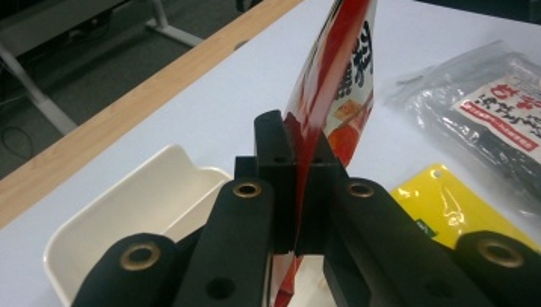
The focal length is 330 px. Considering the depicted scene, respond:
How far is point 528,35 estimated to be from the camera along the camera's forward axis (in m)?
0.472

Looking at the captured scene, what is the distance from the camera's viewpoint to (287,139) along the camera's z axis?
9.8 centimetres

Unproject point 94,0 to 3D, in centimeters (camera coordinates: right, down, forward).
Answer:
(-85.8, -74.4, 156.3)

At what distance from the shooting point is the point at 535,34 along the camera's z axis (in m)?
0.472

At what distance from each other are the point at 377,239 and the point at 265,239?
0.069 ft

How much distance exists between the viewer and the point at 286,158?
8.7 centimetres

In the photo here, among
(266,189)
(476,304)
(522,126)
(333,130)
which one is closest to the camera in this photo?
(476,304)

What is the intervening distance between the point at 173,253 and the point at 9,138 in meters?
1.734

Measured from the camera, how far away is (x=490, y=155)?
32.4cm

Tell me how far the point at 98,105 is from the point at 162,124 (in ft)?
4.187

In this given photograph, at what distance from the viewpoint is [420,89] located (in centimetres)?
40.8

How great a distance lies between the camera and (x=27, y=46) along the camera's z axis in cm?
140.3

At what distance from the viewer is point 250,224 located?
0.066m

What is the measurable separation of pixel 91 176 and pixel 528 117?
46.9 centimetres

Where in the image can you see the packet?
(342, 68)

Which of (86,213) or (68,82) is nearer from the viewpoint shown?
(86,213)

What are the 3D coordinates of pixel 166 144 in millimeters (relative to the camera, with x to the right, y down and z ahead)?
(-124, -11, 388)

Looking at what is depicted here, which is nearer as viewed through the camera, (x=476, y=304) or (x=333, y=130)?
(x=476, y=304)
